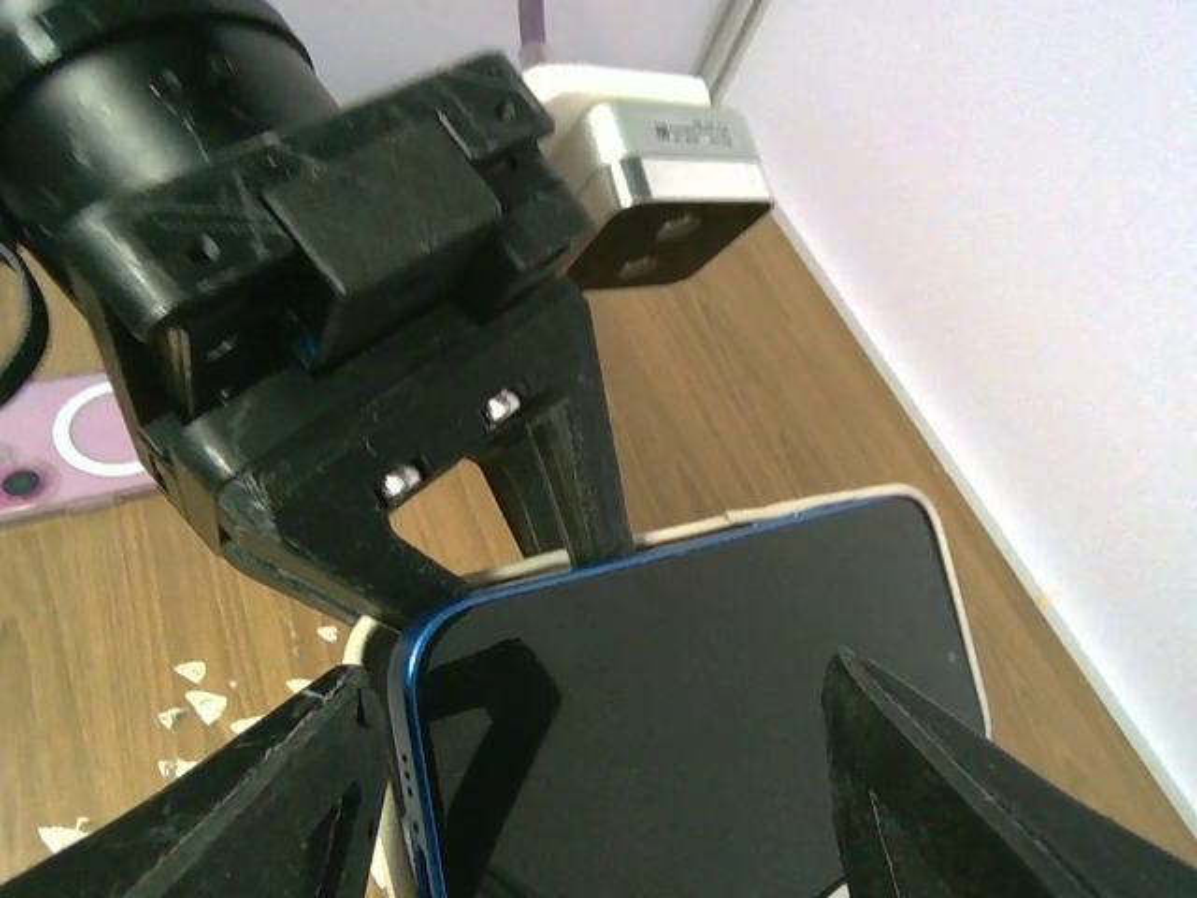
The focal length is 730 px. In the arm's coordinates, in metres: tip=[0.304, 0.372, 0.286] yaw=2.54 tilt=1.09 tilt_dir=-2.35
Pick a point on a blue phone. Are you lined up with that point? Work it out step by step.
Blue phone: pixel (608, 728)
Spot straight below the gripper: (566, 735)
Error right in the picture ≈ 0.007 m
Error up in the picture ≈ 0.002 m
Picture right, in the arm's axes = (cos(yaw), sin(yaw)) = (cos(2.54), sin(2.54)) = (-0.824, 0.566)
Picture up, in the arm's axes = (-sin(yaw), cos(yaw)) = (-0.566, -0.824)
Move = error right · picture right + error up · picture up = 0.007 · (-0.824, 0.566) + 0.002 · (-0.566, -0.824) = (-0.007, 0.002) m
Goal = tip + move = (0.304, 0.372) + (-0.007, 0.002) = (0.297, 0.374) m
Distance to move = √((-0.007)² + 0.002²) = 0.007 m
Lined up (within 0.02 m)? 0.007 < 0.02, so yes
